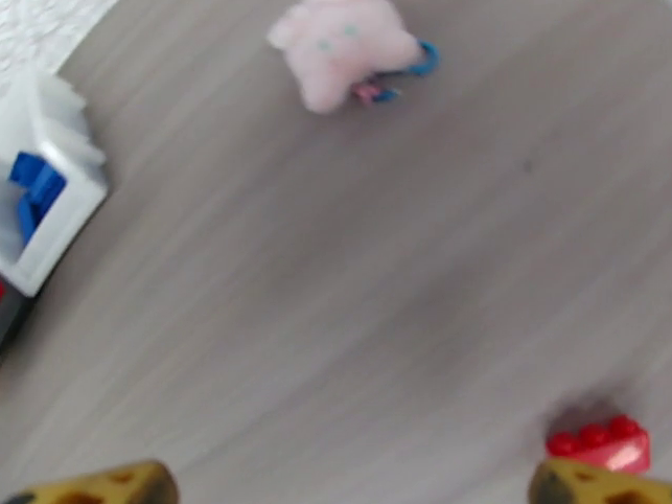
To reach the red lego @ <621, 447> starting at the pink plush toy @ <342, 37>, which would be the wrong way to move in the image, right or left?
(A) left (B) right
Answer: (A) left
If the items were listed from top to bottom as they appear in the image, would the pink plush toy @ <342, 37> come after the red lego @ <621, 447>?
(A) yes (B) no
Answer: (B) no
Horizontally speaking, is the red lego @ <621, 447> between the pink plush toy @ <342, 37> and the right edge of the image?
(A) no (B) yes
Answer: (B) yes
